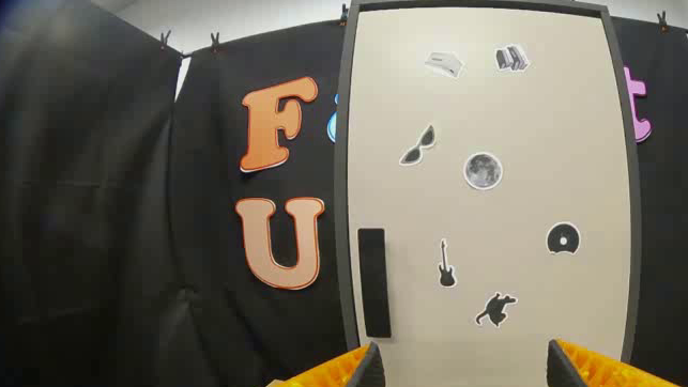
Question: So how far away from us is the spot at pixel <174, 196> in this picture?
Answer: 45.9 in

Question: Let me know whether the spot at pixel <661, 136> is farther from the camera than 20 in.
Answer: yep

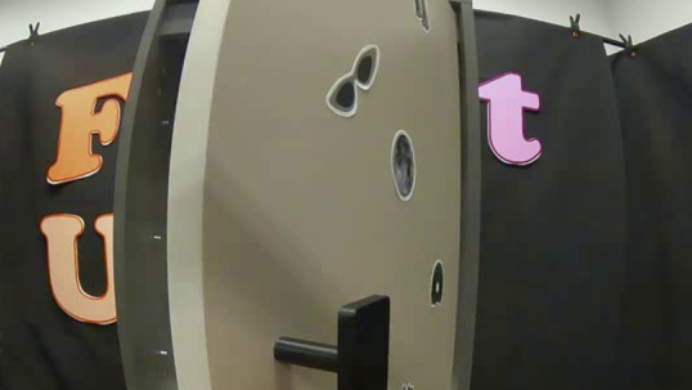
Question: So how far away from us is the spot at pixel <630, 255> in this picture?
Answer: 38.1 in

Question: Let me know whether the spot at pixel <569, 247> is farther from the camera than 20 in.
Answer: yep

